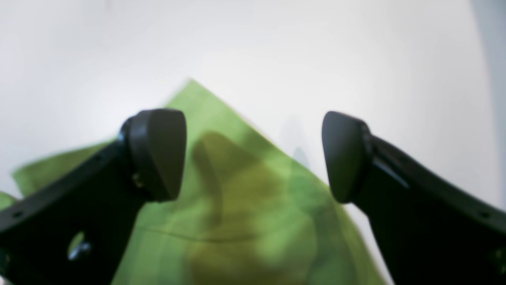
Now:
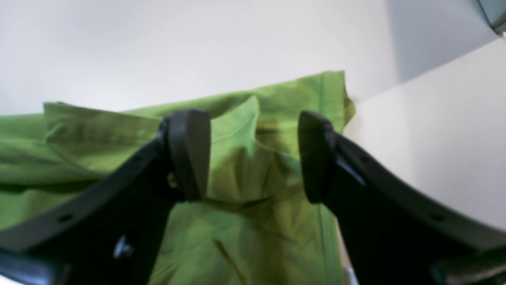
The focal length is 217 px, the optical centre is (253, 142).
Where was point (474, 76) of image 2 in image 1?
out of view
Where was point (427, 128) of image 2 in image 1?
out of view
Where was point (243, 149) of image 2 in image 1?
moved
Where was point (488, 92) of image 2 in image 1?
out of view
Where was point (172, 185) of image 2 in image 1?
on the gripper
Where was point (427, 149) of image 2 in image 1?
out of view
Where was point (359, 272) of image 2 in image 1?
on the gripper
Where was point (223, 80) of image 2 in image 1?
out of view
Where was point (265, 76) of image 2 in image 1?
out of view
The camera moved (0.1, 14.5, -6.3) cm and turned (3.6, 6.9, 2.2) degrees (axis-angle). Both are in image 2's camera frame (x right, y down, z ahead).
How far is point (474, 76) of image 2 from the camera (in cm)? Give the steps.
Match in image 1: out of view, so can't triangulate
Estimated depth ≈ 18.7 cm
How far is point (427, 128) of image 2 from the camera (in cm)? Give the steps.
Match in image 1: out of view, so can't triangulate
Estimated depth ≈ 16.7 cm
